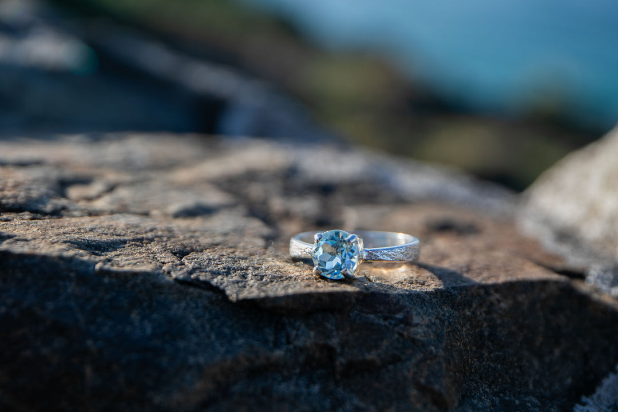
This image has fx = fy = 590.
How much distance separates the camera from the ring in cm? 8.9
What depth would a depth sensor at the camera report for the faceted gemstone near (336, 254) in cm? 8.6
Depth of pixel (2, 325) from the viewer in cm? 6.8
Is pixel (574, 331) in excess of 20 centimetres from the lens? No
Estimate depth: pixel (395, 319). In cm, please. 8.0
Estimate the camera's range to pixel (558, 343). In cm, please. 9.3
